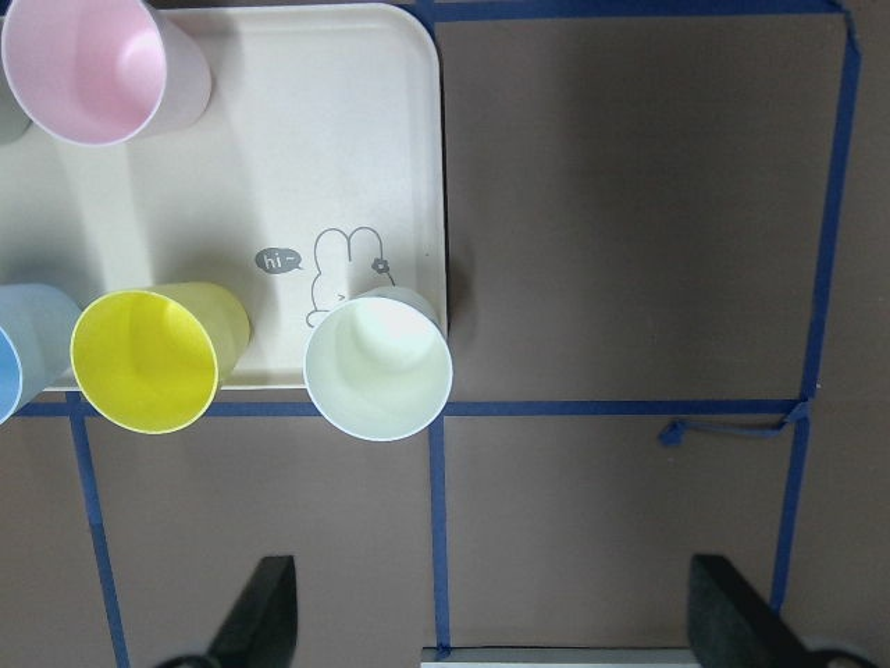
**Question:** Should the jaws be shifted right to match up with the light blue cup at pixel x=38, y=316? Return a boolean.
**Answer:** false

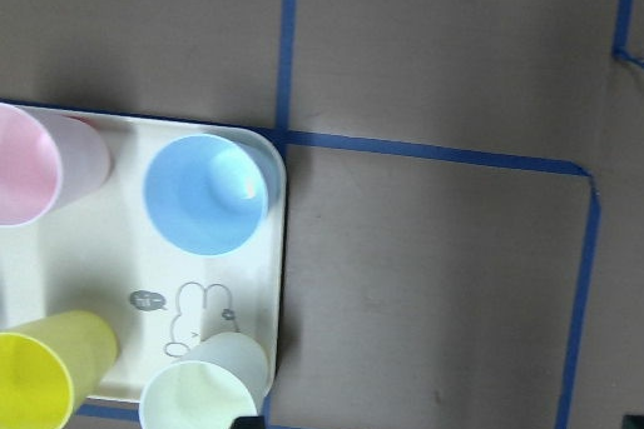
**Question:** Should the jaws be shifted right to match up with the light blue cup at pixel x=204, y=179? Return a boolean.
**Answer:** false

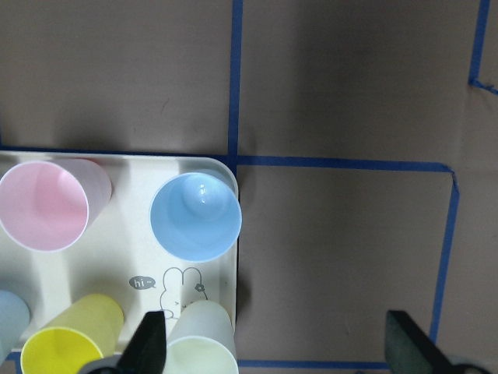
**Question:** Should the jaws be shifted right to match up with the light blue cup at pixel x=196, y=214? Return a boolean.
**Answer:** false

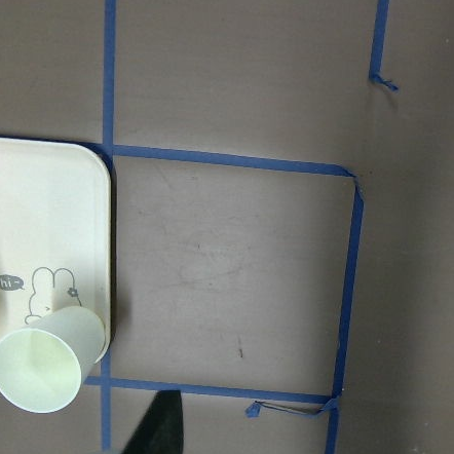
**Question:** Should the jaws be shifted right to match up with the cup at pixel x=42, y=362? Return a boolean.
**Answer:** false

